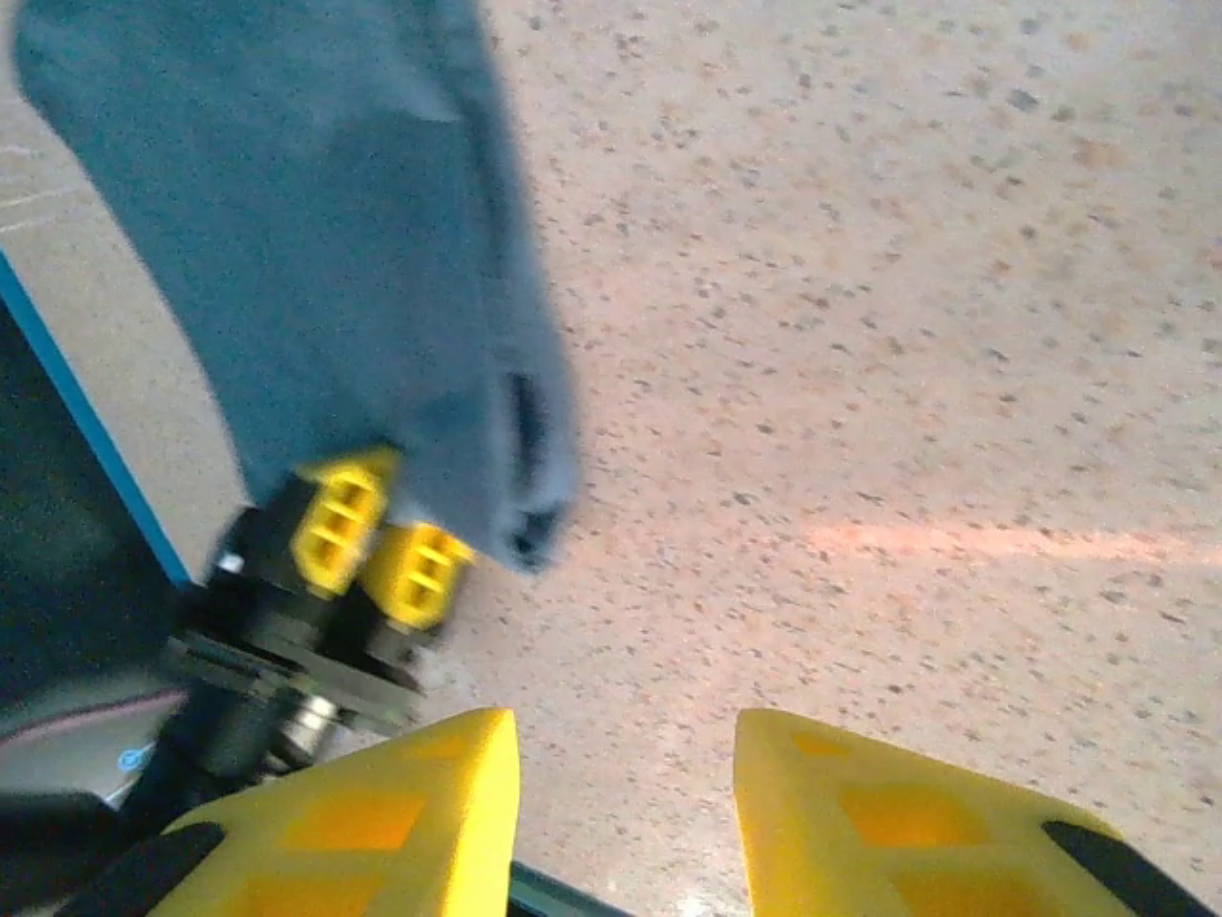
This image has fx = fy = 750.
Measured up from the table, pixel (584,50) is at 0.0 cm.
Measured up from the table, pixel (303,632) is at 8.4 cm.
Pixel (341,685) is 8.2 cm above the table.
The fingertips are 12.4 cm off the table.
